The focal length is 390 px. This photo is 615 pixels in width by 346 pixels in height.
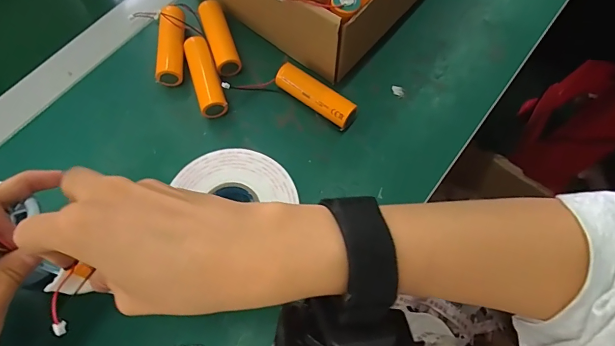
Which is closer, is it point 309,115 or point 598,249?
point 598,249

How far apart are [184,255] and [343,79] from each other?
0.232 metres

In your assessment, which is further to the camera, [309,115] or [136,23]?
[136,23]

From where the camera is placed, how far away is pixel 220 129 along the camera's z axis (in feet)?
1.091

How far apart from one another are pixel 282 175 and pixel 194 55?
136 millimetres

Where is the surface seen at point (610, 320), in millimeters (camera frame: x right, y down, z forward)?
(136, 66, 177)

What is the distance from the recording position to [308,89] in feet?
1.068

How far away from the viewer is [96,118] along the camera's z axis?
33.5cm

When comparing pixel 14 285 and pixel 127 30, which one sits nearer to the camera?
pixel 14 285

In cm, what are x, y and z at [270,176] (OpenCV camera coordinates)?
(-2.8, 0.3, 29.3)

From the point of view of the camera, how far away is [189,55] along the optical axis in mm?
339

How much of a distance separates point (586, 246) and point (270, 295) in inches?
5.83

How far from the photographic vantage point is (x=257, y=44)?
36.0cm

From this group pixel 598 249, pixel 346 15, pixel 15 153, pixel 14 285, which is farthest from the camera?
pixel 15 153

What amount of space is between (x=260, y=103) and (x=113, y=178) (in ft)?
0.581

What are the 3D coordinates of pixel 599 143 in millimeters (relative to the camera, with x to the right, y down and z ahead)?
(534, -53, 721)

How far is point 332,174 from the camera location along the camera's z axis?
0.315 meters

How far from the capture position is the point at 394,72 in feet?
1.151

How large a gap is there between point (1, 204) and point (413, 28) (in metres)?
0.349

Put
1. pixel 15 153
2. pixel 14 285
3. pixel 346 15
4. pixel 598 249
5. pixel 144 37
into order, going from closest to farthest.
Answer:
pixel 598 249, pixel 14 285, pixel 346 15, pixel 15 153, pixel 144 37

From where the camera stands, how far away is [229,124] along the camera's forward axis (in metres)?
0.333

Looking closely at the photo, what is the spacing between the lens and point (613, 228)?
190 millimetres

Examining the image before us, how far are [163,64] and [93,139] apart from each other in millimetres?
85
